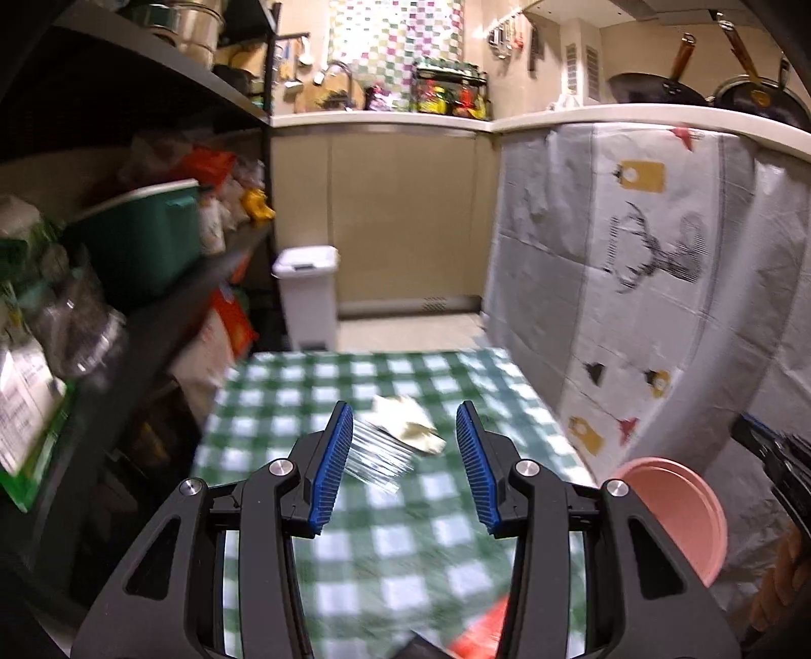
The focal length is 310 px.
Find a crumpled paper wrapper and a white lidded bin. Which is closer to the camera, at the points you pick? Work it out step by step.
Crumpled paper wrapper: at (411, 424), depth ≈ 36.7 cm
White lidded bin: at (307, 294), depth ≈ 91.6 cm
Comparison: 36.7 < 91.6
Closer: crumpled paper wrapper
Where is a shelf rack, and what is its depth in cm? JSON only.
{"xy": [152, 325], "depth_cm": 28.8}
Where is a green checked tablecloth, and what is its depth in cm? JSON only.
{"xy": [284, 406], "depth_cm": 40.7}
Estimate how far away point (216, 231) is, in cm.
52.3
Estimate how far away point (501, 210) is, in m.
1.024
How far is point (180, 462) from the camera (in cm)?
45.1
